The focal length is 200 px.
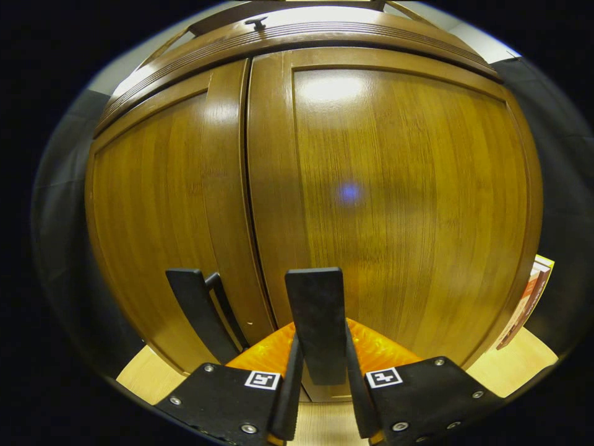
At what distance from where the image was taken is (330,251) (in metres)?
0.14

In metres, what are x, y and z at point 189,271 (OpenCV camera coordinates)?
(-0.071, 0.034, 0.113)

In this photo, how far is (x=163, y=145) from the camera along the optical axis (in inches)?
5.33

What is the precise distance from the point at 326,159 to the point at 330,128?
1.02 inches

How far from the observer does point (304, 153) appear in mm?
127

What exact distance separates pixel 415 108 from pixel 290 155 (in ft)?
0.34

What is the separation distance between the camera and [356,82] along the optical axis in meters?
0.11

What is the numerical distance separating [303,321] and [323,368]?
0.06 meters

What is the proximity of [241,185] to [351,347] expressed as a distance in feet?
0.44

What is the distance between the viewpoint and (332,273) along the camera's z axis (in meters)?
0.10

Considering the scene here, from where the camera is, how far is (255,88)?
0.391 feet

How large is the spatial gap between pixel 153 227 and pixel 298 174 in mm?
148

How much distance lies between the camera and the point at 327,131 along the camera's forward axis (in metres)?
0.12

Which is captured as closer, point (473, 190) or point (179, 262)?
point (473, 190)

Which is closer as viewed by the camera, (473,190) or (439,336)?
(473,190)

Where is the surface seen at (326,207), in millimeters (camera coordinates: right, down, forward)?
(20, -12, 132)

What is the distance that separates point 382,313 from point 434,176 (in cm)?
13.5

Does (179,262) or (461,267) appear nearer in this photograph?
(461,267)

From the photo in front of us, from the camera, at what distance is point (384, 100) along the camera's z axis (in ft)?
0.36

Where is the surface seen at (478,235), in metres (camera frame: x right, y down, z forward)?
(0.155, 0.011, 0.117)

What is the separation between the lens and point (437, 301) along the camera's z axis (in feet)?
0.44
